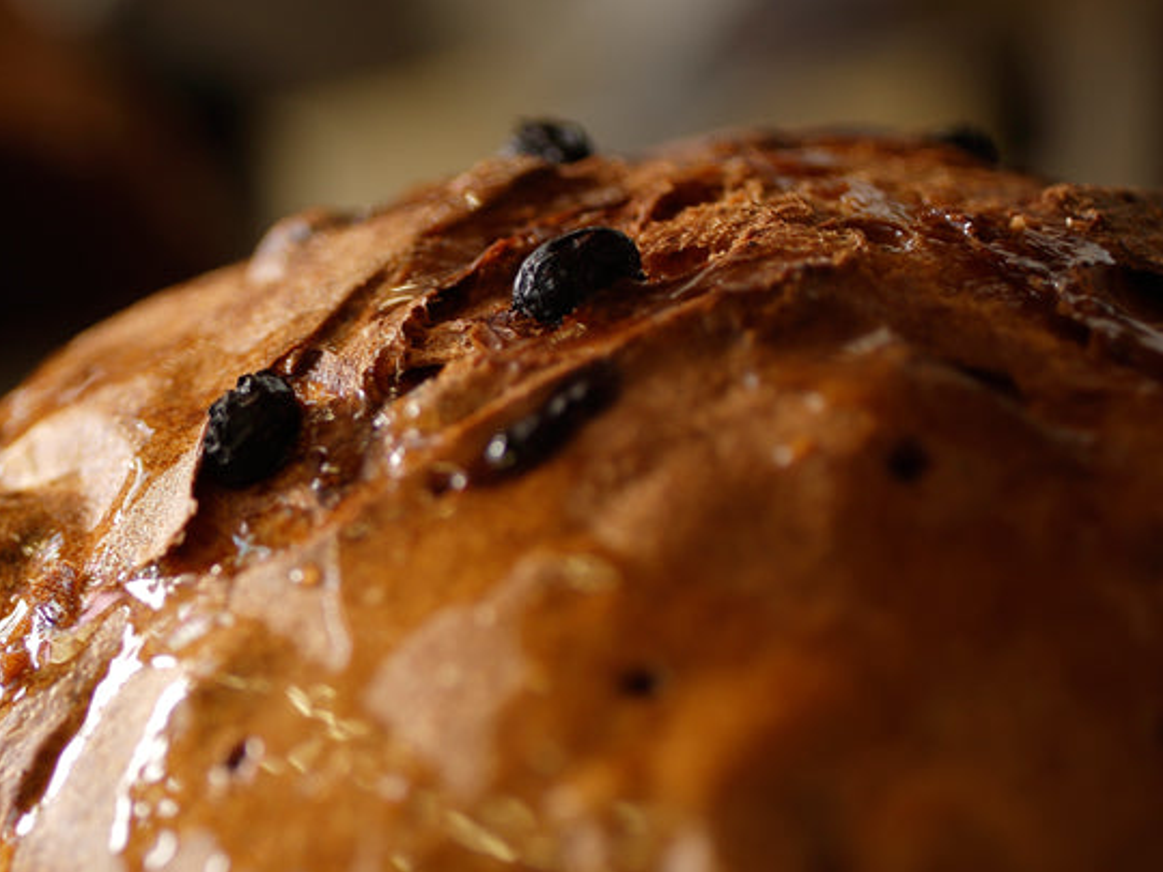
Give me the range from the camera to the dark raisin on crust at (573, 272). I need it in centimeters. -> 21.3 centimetres.
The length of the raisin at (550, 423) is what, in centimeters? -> 1.1 centimetres.
